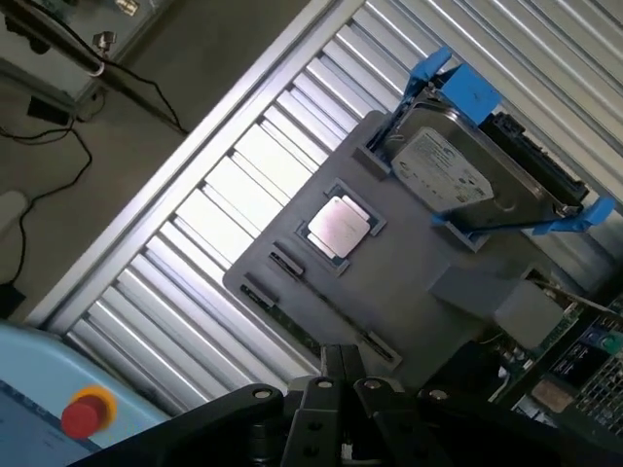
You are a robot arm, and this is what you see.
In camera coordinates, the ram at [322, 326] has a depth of 339 mm.
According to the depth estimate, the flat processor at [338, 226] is 324 mm from the camera.
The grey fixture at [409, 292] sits 337 mm from the camera.
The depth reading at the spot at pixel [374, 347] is 322 mm.
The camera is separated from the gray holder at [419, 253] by 337 mm.
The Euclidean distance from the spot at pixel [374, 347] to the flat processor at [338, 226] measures 107 mm.
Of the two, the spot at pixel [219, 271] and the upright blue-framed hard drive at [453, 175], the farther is the spot at pixel [219, 271].
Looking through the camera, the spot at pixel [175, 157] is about 349 mm away.
